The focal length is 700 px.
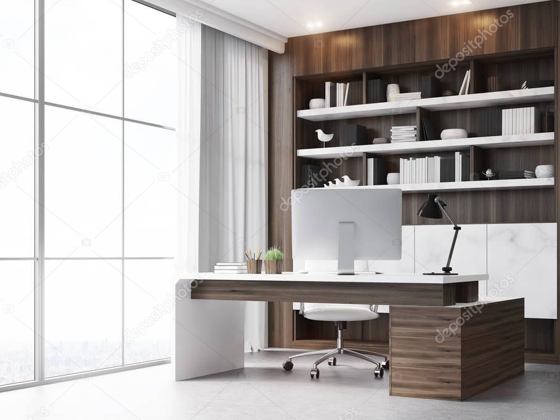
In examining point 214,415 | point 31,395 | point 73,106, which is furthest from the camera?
point 73,106

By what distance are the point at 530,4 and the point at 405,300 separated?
312 cm

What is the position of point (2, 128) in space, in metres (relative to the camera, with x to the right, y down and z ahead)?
(-1.82, -0.54, 4.62)

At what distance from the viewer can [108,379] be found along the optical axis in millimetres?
4882

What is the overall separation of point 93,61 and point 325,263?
8.60ft

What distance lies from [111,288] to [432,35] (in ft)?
11.9

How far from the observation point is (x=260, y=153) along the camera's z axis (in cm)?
693

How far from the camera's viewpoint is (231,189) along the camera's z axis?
6.49 metres

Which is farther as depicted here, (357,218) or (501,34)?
(501,34)

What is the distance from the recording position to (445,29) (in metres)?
6.25

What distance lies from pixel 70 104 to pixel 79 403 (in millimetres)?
2262

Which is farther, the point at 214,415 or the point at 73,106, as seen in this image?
the point at 73,106

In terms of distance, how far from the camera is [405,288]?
4.21m

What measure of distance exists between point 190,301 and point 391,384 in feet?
5.03

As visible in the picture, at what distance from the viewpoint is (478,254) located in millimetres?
5896

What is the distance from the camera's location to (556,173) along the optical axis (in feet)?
18.8

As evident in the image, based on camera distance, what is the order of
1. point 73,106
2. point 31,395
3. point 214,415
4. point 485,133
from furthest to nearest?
1. point 485,133
2. point 73,106
3. point 31,395
4. point 214,415

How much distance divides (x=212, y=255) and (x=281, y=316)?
1.09 m

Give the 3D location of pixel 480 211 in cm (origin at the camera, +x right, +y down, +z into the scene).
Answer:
(181, 1, 630)

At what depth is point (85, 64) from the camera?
5819 mm

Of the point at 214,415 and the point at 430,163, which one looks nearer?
the point at 214,415

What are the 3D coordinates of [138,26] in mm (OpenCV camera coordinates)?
(-1169, -1517, 5792)

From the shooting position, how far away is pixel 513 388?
4.51 m
